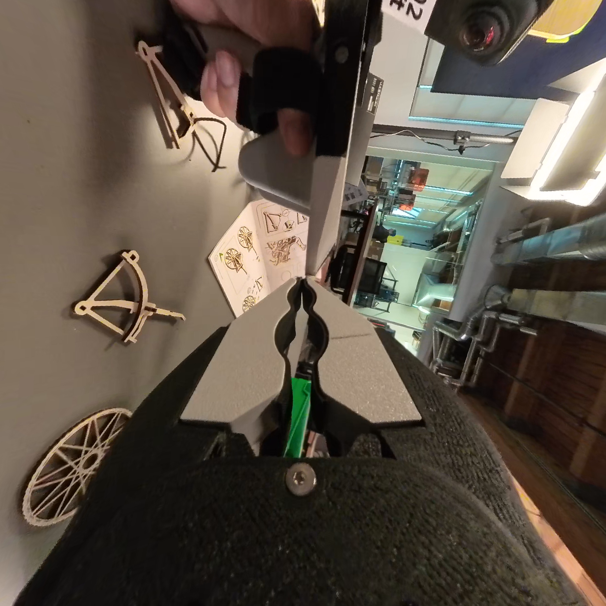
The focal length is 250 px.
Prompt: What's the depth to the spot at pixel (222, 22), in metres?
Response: Roughly 0.128 metres.

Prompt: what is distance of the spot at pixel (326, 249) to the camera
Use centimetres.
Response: It's about 14.8 centimetres away.

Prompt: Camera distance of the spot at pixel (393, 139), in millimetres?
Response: Its depth is about 4709 millimetres.

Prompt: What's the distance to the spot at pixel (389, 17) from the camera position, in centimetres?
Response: 296.7 centimetres.

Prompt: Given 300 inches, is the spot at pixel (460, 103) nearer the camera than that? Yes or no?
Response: yes

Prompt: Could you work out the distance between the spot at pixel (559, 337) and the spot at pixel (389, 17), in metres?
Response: About 4.505 metres apart.

